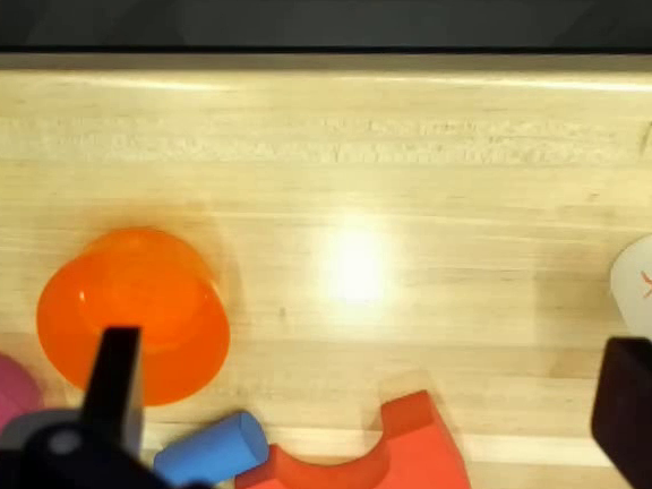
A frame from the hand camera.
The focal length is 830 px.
Query: Which has the lower depth value, the table located at (459,204) or the point at (517,20)?
Result: table located at (459,204)
Query: Compute the depth of the point at (43,131) in camera coordinates. In cm, please. Leave out the unit.
Result: 47.3
Query: Could you estimate how far the point at (19,260) is from the camera in cm? Leave out the unit.
Result: 51.5
Query: At what distance from the camera does the point at (109,296) appear in cm? Leave out the unit.
Result: 52.6
Query: depth from camera for the point at (531,106)
In cm, please. Leave out the unit.
Result: 48.4
Query: Tell me how far into the scene the point at (389,262) sits, measured from the camera. In cm, please. Leave out the unit.
Result: 52.9
